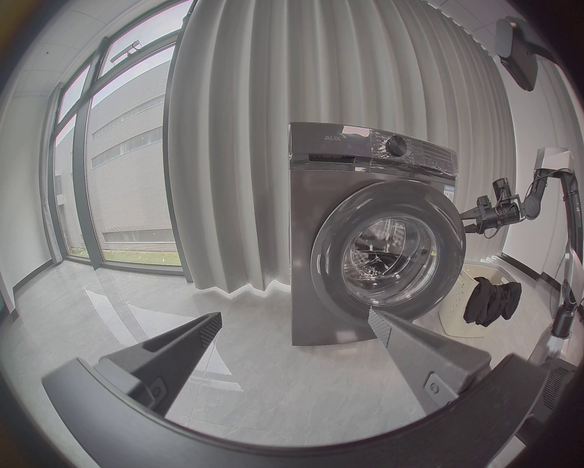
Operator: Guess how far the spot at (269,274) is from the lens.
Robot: About 100.3 centimetres.
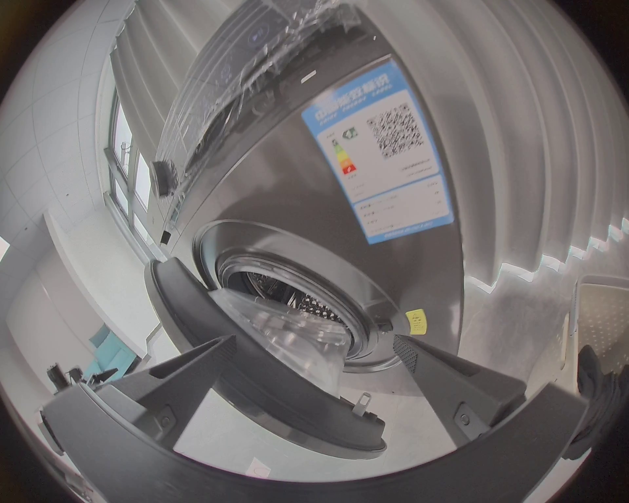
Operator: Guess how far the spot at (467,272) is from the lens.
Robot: About 11.7 centimetres.
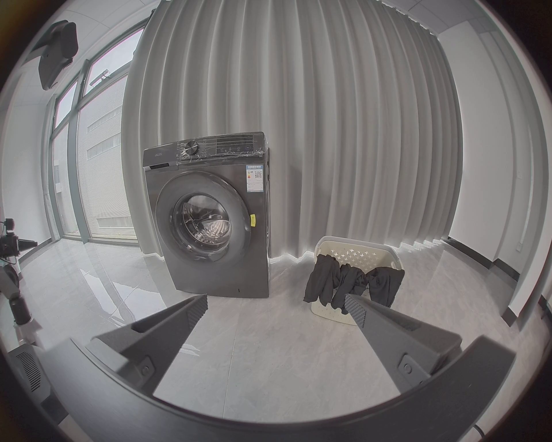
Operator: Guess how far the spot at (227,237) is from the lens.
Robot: About 68.0 centimetres.
